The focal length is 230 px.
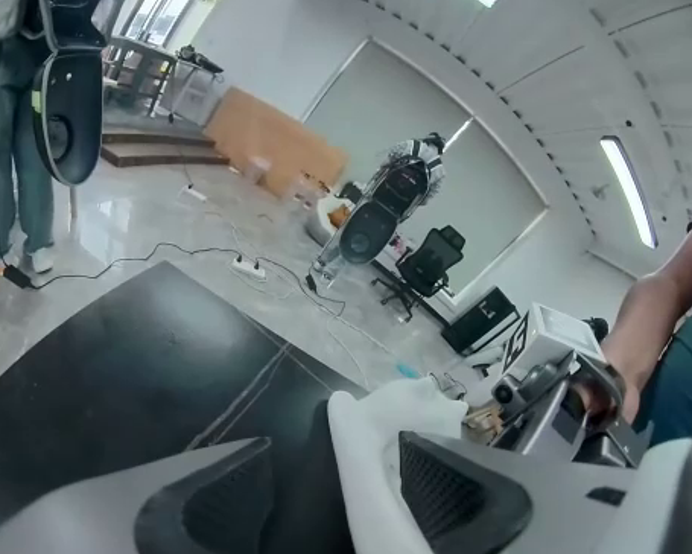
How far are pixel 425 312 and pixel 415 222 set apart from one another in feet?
4.397

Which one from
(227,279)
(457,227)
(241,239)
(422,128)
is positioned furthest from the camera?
(457,227)

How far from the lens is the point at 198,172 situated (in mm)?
2174

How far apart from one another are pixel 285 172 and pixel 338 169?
2.282 ft

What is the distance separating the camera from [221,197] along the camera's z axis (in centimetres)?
206.9

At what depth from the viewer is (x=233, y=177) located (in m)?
2.679

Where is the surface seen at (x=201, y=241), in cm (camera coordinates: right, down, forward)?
(-95.2, -26.9, 138.9)

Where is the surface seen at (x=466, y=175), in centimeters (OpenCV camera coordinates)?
(167.3, -146.3, 303.4)

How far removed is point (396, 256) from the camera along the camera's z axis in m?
3.278

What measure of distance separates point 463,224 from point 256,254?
9.620ft

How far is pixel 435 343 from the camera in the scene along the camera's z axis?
8.969ft

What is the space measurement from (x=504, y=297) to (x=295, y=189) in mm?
3073

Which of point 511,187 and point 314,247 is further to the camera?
point 511,187

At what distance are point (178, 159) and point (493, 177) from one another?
12.785ft

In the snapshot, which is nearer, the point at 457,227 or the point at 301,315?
the point at 301,315

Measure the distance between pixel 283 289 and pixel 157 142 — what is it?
7.231 feet

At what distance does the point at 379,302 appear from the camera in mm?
2523

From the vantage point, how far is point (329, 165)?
2938 millimetres

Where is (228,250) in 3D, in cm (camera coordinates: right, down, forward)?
(-80.7, -20.7, 150.5)

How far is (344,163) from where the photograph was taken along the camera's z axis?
9.716ft

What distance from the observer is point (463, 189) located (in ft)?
10.182

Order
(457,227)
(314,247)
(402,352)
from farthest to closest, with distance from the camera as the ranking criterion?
(457,227), (314,247), (402,352)

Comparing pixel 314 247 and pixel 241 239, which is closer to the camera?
pixel 241 239
